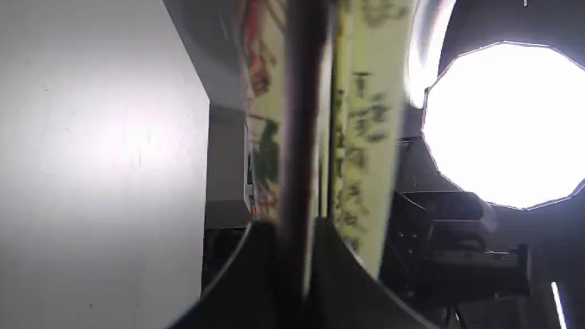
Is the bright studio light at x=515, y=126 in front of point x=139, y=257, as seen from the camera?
no
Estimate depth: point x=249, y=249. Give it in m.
0.10 m
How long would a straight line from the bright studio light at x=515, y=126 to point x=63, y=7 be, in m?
3.12 m
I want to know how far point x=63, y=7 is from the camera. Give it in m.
0.33 m
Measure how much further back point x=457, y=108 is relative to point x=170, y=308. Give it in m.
2.54 m
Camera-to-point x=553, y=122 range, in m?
3.00 m
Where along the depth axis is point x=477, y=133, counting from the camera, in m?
3.12 m
